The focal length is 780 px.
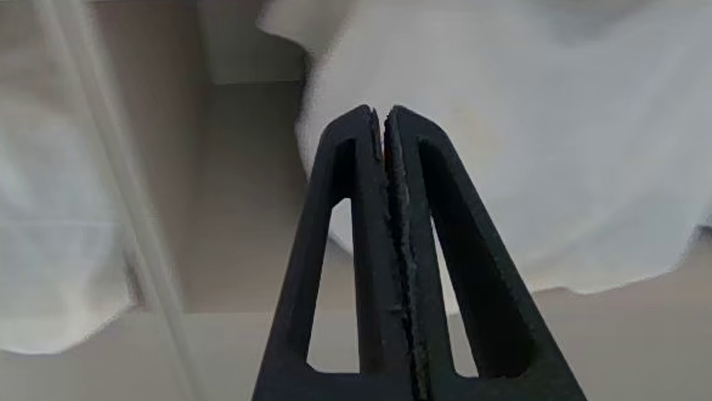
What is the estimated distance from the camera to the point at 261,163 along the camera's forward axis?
0.907 meters

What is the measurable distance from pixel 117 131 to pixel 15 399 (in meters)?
0.489

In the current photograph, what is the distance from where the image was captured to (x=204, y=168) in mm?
901

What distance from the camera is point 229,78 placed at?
0.989 m

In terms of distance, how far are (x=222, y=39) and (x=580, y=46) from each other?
18.10 inches

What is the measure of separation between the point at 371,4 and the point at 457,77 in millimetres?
105

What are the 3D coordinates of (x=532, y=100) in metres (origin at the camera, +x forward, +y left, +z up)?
(0.701, -0.154, 0.089)

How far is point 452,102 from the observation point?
703 mm

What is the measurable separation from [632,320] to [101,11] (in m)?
0.607

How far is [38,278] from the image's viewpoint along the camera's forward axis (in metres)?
0.781

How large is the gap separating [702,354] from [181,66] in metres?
0.649

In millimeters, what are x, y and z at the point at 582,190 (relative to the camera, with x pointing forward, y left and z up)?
(752, -211, 11)

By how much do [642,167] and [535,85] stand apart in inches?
5.30

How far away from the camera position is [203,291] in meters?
0.806

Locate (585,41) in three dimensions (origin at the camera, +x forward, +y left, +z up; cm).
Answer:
(66.3, -19.0, 13.3)

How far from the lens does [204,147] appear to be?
0.920 m

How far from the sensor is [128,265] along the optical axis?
0.800 meters

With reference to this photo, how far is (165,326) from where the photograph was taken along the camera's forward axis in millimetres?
807
